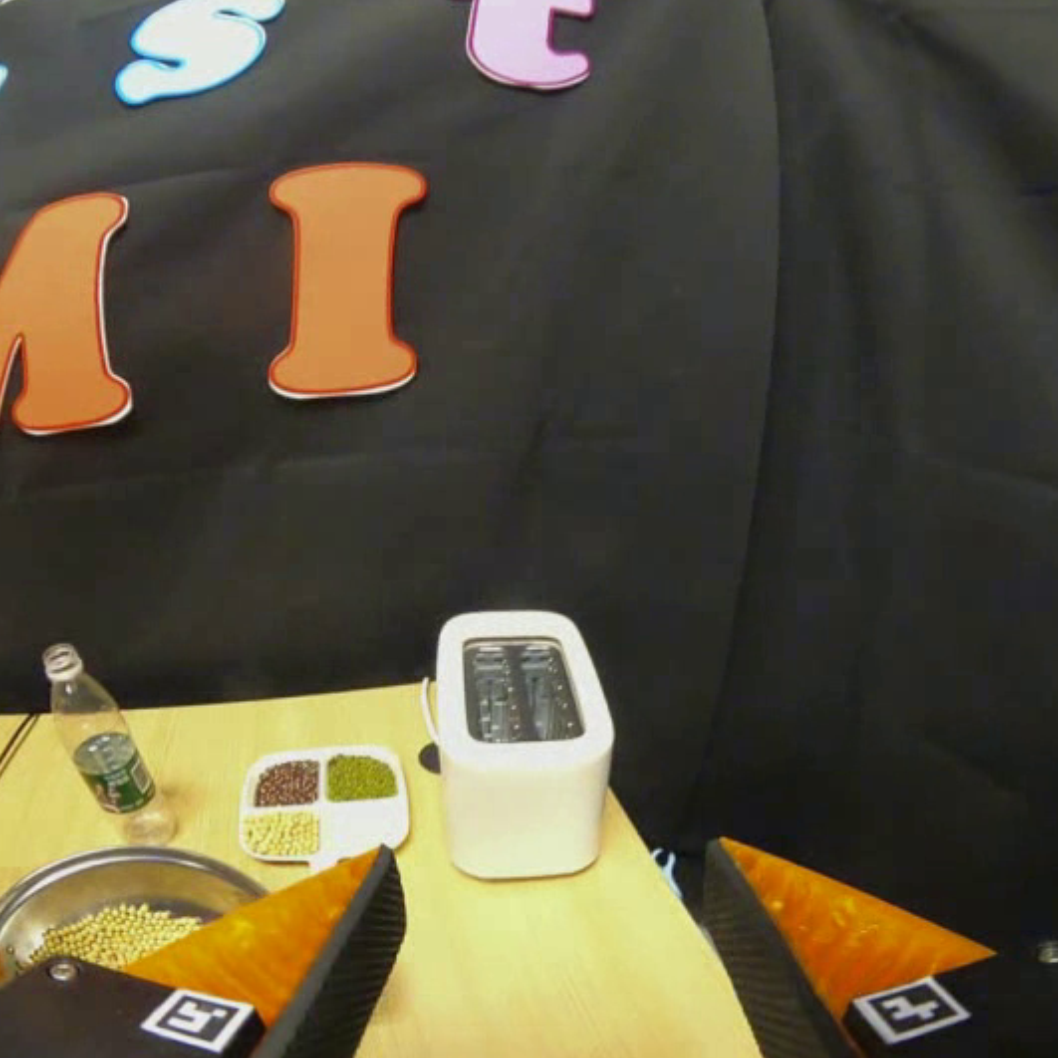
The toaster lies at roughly 41 centimetres from the camera.
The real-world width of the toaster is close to 12 centimetres.
